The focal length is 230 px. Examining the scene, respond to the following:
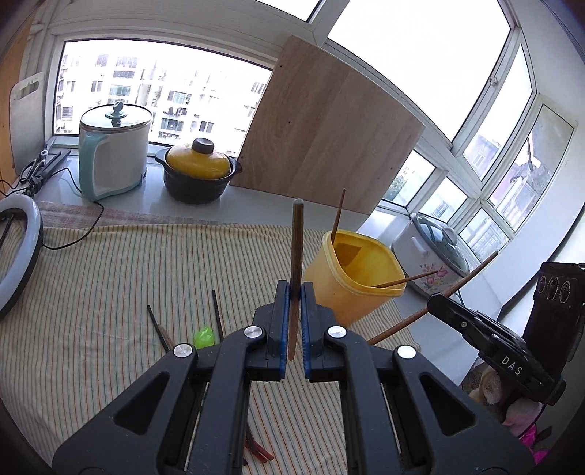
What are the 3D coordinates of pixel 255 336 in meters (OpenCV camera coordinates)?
(-0.013, 0.038, 0.074)

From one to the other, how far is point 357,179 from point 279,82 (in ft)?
1.32

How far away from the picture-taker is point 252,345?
0.07 metres

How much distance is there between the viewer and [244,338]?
0.07 meters

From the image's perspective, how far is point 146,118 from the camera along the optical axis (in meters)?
0.34

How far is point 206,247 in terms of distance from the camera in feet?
1.26

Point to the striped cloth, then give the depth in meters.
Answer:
(110, 278), 0.246 meters

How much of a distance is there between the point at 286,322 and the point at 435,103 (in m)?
1.03

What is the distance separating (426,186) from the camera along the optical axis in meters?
1.01

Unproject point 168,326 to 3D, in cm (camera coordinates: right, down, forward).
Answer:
(-16.8, 12.9, 25.1)

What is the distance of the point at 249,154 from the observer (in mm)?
531

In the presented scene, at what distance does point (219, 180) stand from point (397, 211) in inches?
35.94

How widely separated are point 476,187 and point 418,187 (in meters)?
0.64

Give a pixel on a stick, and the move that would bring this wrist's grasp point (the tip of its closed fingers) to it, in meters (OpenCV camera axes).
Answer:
(297,252), offset (0.002, -0.024, -0.018)

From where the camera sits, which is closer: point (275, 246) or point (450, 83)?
point (275, 246)

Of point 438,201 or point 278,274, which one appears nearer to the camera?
point 278,274

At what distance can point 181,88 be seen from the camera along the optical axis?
1.442 feet

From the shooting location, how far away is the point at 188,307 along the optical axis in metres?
0.29
